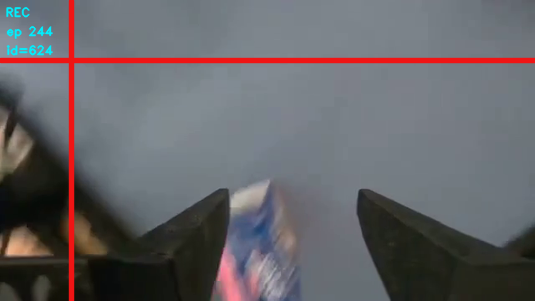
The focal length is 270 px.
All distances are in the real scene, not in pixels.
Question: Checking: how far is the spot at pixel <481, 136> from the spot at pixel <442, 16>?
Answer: 128 mm

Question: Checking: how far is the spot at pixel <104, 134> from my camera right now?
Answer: 281 mm

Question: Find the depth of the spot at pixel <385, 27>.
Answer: 268 mm

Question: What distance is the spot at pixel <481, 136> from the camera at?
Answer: 277 mm

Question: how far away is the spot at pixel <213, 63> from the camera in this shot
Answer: 273 mm

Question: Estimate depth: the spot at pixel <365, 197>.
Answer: 99 mm

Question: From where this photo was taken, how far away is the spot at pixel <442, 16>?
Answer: 266 mm

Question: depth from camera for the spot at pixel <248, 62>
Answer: 273 mm

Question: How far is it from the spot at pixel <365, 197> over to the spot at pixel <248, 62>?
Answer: 212 mm

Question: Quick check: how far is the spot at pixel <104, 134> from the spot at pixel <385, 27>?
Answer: 307 mm

